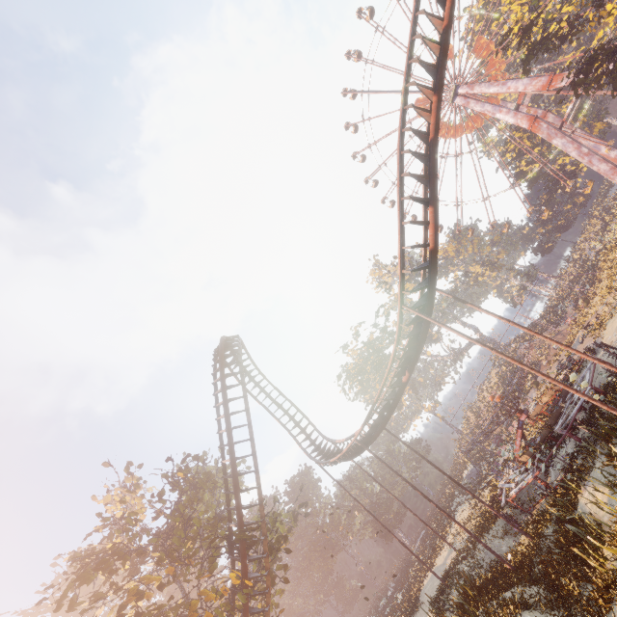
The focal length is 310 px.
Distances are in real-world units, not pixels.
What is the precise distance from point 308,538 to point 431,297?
71.3m

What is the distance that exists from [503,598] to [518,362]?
31.5 ft

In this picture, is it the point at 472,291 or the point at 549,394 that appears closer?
the point at 549,394

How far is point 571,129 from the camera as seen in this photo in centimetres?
4084

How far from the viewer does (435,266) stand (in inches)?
508

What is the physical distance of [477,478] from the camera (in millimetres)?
40125

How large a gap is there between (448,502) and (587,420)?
3073cm

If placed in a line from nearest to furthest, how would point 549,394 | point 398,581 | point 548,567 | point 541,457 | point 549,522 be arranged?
point 548,567 → point 549,522 → point 541,457 → point 549,394 → point 398,581

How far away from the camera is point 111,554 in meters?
17.6

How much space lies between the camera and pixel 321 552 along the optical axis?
207ft

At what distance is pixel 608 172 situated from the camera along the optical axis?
36.5m

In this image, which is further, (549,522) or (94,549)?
(94,549)

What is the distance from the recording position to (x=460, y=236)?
75688mm

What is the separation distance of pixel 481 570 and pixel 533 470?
22.2ft

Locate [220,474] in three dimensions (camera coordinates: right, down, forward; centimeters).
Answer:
(-731, 1379, 2558)

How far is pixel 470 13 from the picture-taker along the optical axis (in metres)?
40.5

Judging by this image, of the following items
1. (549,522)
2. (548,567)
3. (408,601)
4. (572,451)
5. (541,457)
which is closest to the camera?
(548,567)

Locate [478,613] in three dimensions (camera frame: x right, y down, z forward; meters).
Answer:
(7.05, 12.65, 12.79)

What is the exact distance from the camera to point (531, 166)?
2061 inches

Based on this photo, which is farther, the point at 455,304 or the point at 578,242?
the point at 578,242

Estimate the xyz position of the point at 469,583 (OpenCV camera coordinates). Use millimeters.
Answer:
(7798, 13292, 14898)

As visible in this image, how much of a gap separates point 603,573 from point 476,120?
2104 inches

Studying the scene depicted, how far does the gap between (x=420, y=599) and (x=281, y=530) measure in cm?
1474
